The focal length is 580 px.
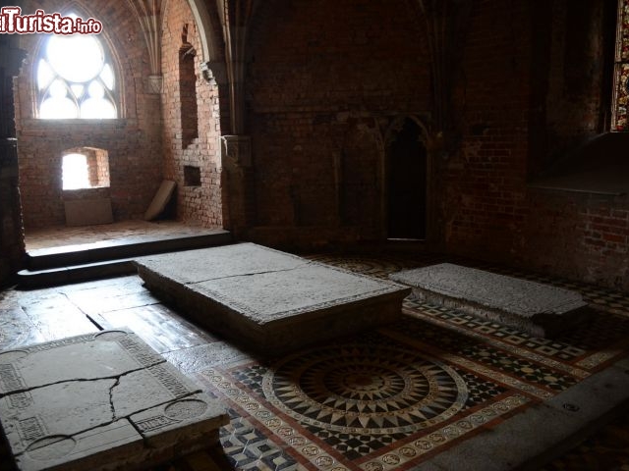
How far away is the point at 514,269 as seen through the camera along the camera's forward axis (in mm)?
8374

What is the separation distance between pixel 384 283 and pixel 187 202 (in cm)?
598

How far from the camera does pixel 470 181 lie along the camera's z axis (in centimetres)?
908

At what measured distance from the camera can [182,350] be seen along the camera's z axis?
5.46 m

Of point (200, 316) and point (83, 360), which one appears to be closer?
point (83, 360)

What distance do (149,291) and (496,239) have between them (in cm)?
510

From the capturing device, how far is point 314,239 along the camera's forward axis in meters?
10.0

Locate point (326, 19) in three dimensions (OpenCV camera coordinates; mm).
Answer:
(200, -3544, 9464)

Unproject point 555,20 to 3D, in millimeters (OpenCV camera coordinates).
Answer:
(3443, -3079, 8294)

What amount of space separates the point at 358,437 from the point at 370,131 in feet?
21.7

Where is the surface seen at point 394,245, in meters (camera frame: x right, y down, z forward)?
(1.35, 0.17, 9.80)

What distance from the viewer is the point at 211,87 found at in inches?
392

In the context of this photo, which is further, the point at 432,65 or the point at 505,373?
the point at 432,65

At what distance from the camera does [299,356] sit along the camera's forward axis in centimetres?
529

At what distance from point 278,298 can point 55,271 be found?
13.1ft

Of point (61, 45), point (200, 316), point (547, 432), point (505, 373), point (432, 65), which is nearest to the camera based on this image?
point (547, 432)

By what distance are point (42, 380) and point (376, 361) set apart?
271 centimetres

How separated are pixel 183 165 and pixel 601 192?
7366 millimetres

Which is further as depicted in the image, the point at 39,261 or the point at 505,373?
the point at 39,261

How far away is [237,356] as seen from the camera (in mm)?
5309

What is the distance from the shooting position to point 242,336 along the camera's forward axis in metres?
5.62

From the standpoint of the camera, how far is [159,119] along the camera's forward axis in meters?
11.8

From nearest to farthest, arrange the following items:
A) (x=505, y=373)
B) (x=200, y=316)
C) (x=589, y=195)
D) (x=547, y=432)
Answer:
(x=547, y=432)
(x=505, y=373)
(x=200, y=316)
(x=589, y=195)
